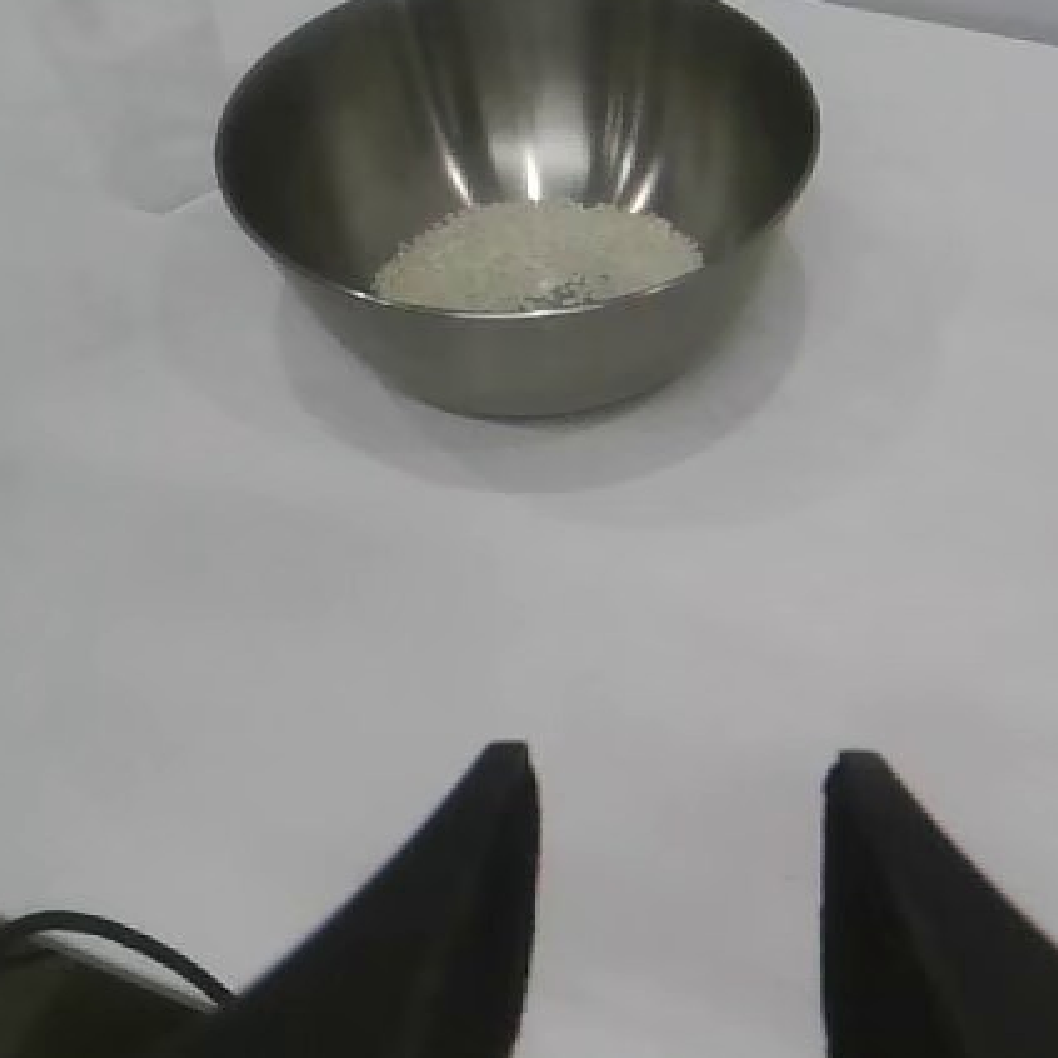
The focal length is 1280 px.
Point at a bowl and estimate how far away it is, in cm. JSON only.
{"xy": [523, 361], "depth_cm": 35.3}
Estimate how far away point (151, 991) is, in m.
0.28
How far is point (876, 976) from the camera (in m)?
0.10
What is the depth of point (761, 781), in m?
0.32
